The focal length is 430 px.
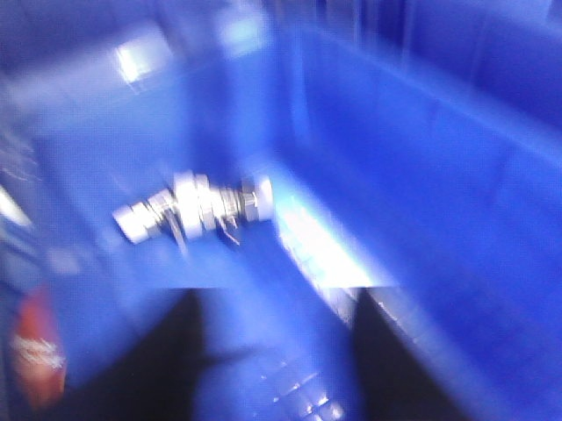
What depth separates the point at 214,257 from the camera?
17.83 inches

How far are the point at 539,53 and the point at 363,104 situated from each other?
147 millimetres

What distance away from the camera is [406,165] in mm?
400

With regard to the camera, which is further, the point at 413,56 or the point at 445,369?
the point at 413,56

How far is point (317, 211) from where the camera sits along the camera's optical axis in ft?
1.554

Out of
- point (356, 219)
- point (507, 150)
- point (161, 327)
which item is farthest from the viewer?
point (356, 219)

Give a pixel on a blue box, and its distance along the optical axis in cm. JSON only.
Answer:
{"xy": [457, 175], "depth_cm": 35.0}

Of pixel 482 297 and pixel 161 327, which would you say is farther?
pixel 482 297

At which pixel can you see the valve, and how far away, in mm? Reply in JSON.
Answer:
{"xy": [195, 210], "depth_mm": 466}

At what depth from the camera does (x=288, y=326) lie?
0.386 metres

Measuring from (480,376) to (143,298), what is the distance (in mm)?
305

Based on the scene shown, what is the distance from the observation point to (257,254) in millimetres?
446

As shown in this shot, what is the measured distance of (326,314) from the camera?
393 mm

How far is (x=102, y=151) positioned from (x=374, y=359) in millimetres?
407

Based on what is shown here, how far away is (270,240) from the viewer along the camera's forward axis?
0.455 metres

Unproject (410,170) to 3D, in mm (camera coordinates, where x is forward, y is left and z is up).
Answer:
(398, -128, 19)

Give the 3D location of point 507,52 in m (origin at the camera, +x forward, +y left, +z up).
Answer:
(0.389, -0.210, 0.124)

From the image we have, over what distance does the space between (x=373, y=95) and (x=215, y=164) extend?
202 mm

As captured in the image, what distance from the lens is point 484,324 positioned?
0.357 meters
